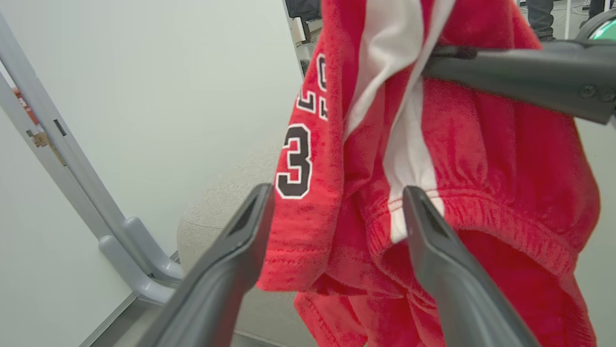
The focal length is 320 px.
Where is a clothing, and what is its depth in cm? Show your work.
Position in the image: (393, 129)
Edge pixels: (277, 171), (591, 174)
Span in pixels = √((591 - 277)² + (174 - 171)²) = 314 px
Actual span ≈ 12.2 cm
Distance = focal length · actual span / span in pixels = 320 · 12.2 / 314 = 12.4 cm
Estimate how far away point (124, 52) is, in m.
0.741
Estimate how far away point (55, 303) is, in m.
0.623
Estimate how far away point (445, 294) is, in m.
0.072
